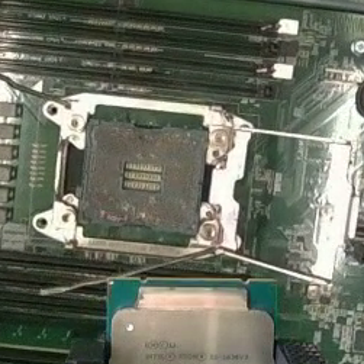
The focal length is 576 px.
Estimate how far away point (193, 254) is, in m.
0.288
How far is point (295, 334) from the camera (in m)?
0.292
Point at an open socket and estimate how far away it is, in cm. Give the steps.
Location: (141, 168)
Endpoints: (57, 168), (234, 184)
Apparent size = √((234 - 57)² + (184 - 168)²) = 178 px
Physical size ≈ 8.7 cm
Distance from the camera = focal length · physical size / apparent size = 576 · 8.7 / 178 = 28.2 cm
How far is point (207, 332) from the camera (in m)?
0.146
